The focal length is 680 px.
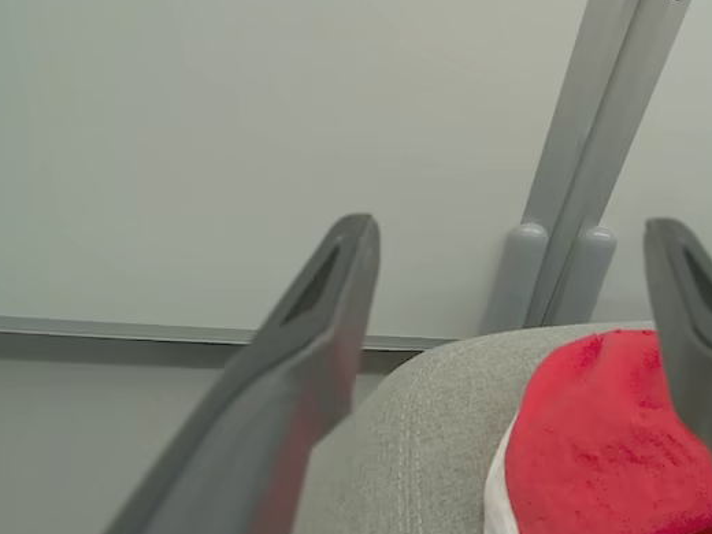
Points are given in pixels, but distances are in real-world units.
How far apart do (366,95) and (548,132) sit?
6.25 inches

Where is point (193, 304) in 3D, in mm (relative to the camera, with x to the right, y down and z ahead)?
(-147, 33, 675)

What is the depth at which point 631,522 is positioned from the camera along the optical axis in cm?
21.6

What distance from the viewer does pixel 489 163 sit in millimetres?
571

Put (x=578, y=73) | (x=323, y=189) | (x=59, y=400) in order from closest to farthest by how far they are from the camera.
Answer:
(x=578, y=73) → (x=323, y=189) → (x=59, y=400)

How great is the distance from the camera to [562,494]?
0.23 metres

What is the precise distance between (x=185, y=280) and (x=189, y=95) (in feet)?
0.61

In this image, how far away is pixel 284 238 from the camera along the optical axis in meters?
0.62

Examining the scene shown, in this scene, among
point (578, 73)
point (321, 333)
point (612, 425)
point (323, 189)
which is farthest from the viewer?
point (323, 189)

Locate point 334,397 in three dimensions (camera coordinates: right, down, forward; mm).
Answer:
(-2, 17, 93)

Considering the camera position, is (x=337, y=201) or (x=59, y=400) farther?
(x=59, y=400)

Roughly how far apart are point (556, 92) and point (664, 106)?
0.327 ft

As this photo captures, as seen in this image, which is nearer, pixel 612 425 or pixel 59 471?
pixel 612 425

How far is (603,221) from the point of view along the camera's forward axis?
61.0 centimetres

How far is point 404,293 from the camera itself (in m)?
0.67

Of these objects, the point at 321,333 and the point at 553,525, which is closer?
the point at 321,333

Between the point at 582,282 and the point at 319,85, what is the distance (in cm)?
31.9

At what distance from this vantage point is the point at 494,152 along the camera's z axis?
0.56m

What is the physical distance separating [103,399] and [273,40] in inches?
16.00

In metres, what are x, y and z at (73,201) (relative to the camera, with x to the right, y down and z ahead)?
(-0.229, -0.056, 0.600)

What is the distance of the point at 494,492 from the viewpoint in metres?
0.26

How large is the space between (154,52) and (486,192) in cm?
29.0

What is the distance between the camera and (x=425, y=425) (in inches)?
12.83
